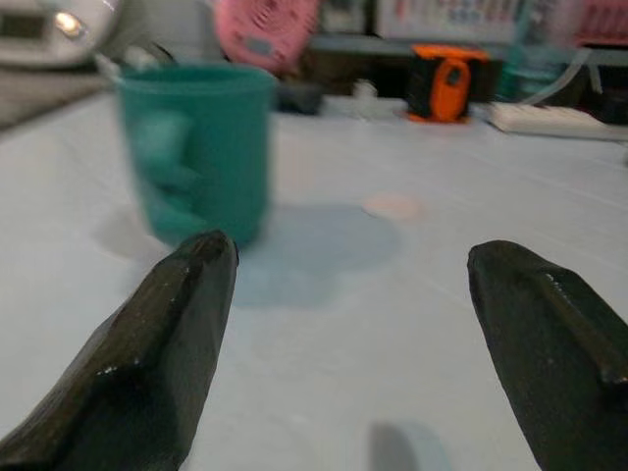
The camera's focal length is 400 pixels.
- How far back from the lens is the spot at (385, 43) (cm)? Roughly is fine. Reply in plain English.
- Roughly 59 centimetres from the viewpoint.
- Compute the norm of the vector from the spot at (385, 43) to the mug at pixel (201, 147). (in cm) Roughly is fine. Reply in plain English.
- They're about 51 centimetres apart.
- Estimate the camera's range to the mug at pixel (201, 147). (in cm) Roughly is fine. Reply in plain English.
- Estimated at 18 centimetres.
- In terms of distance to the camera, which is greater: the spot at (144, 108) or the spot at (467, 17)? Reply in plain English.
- the spot at (467, 17)
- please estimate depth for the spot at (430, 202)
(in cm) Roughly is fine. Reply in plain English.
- Maybe 31 centimetres.
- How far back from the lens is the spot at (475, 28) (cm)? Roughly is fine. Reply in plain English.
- Roughly 58 centimetres from the viewpoint.
